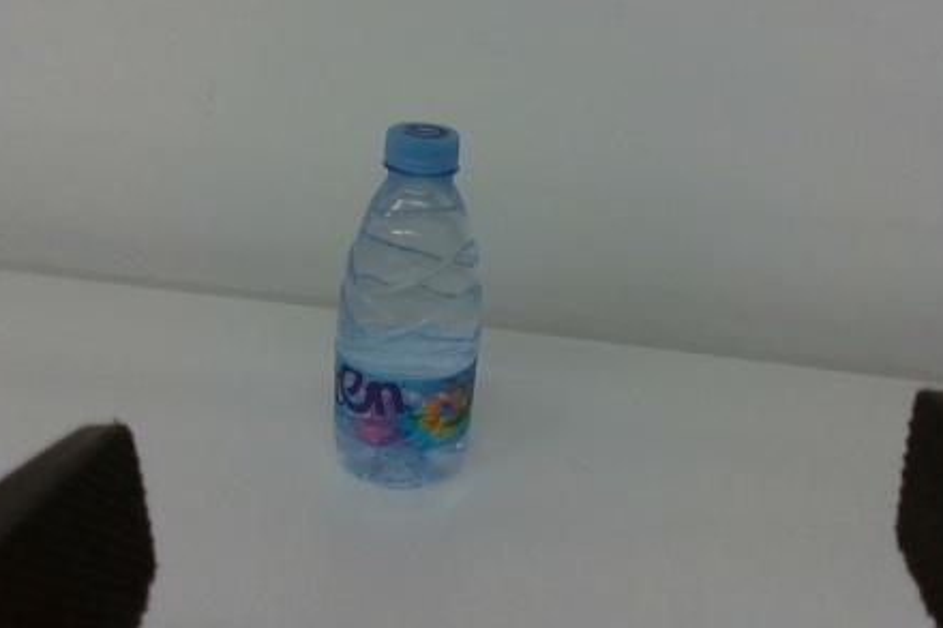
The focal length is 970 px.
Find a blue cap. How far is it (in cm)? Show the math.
Pixel: (421, 144)
Edge pixels: (386, 148), (457, 148)
Span in the image = 457 - 386 = 71 px
True span ≈ 2.9 cm
Distance from the camera = focal length × true span / span in the image = 970 × 2.9 / 71 = 39.6 cm
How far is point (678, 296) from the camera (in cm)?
65.5
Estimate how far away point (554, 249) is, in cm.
64.8
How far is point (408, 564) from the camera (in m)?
0.401
